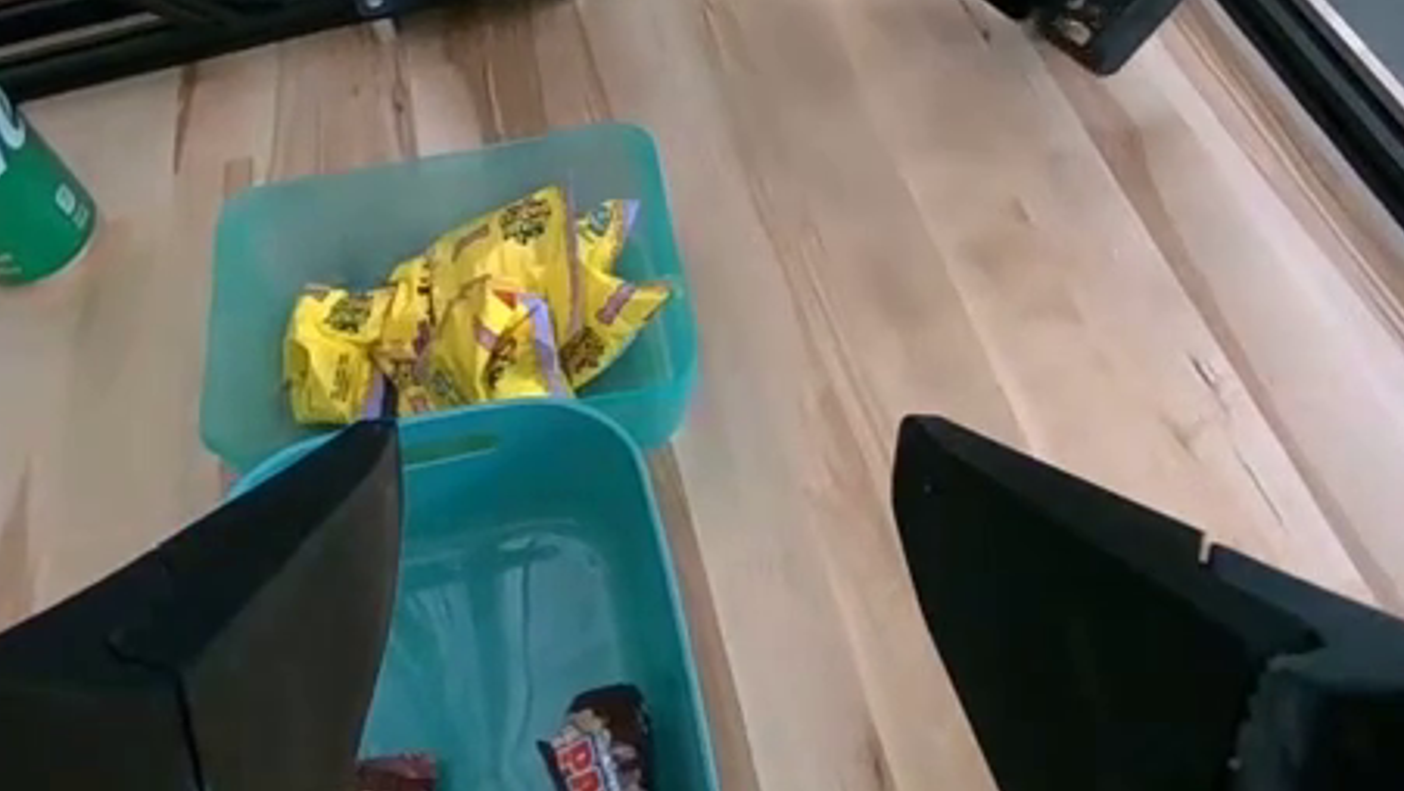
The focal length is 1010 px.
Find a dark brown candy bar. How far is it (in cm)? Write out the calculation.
Location: (599, 748)
Edge pixels: (550, 770), (650, 764)
Apparent size = √((650 − 550)² + (770 − 764)²) = 100 px
Real size ≈ 3.4 cm
Depth = focal length × real size / apparent size = 1010 × 3.4 / 100 = 34.3 cm
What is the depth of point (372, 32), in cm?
57.0
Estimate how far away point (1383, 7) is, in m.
1.553
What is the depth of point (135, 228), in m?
0.514
